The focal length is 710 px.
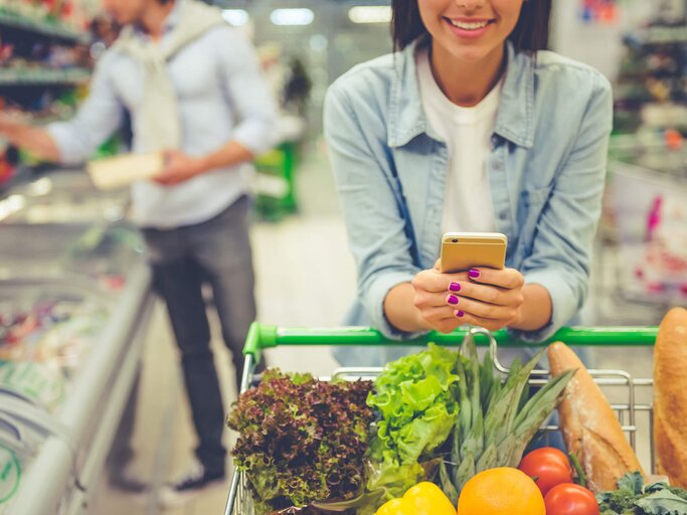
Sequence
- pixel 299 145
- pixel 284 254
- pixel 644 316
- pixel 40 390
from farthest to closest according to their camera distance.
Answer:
1. pixel 299 145
2. pixel 284 254
3. pixel 644 316
4. pixel 40 390

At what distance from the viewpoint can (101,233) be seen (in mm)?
3551

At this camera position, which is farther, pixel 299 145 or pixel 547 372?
pixel 299 145

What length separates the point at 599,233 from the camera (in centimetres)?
468

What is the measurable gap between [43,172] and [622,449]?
4.05 metres

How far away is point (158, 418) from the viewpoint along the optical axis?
3.52 meters

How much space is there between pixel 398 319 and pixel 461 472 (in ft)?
1.03

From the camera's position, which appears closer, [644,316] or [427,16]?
[427,16]

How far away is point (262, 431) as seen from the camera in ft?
3.69

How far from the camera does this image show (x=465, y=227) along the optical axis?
151cm

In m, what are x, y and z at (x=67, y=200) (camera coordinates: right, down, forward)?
(-1.52, -0.31, 3.92)

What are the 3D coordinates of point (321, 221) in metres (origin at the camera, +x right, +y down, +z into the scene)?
(-0.27, -0.43, 8.50)

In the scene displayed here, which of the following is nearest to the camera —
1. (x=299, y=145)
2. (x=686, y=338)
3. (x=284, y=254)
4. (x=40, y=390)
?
(x=686, y=338)

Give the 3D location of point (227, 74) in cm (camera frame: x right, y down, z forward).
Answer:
(-45, -71, 274)

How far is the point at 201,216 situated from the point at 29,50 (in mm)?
1744

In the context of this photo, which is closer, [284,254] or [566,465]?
[566,465]

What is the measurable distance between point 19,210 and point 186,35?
140 cm

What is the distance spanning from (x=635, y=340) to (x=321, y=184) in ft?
32.8

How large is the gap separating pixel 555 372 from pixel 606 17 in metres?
5.58

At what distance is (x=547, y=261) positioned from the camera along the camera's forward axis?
4.75ft

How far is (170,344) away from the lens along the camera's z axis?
4.38m

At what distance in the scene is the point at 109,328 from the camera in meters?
2.54

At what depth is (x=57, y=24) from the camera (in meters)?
4.10
